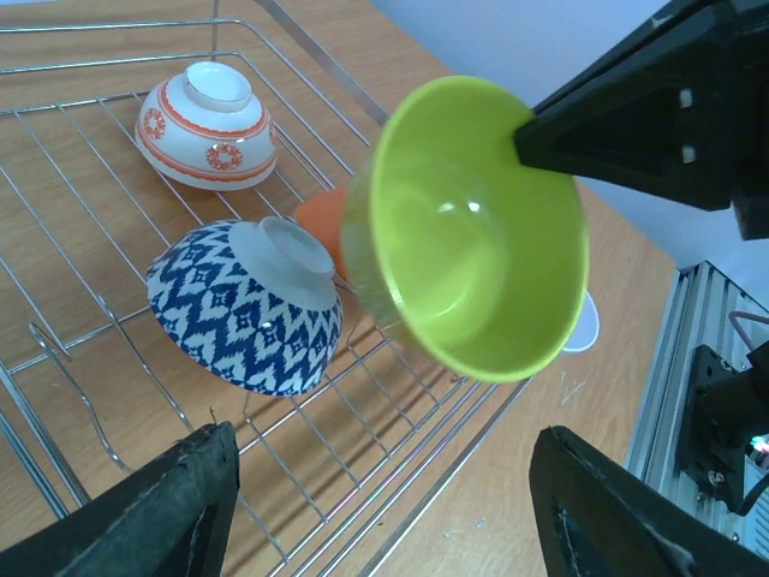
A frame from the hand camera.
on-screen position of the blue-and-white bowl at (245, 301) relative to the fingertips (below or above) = Above.
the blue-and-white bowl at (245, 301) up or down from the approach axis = Down.
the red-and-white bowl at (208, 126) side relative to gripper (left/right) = Left.
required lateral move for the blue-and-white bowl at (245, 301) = Left.
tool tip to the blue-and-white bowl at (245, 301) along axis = 13 centimetres.
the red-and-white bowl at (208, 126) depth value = 35 centimetres.
